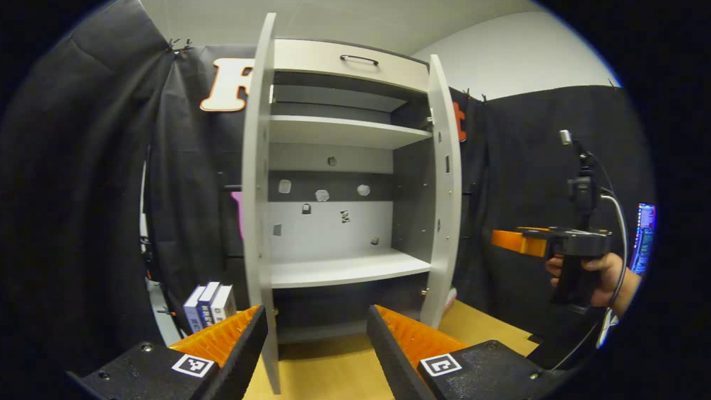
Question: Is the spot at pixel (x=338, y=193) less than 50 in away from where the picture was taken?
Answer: yes

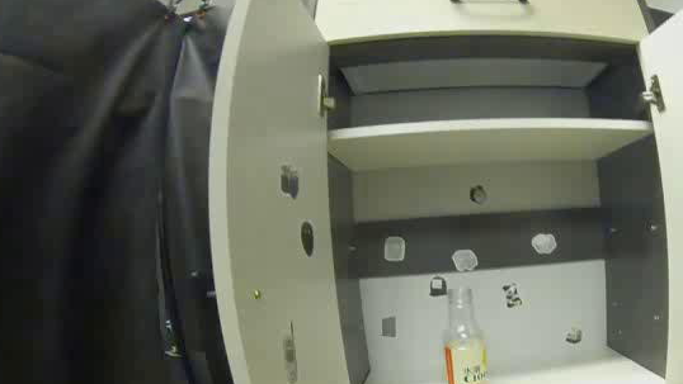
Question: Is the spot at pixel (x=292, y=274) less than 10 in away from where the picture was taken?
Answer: no

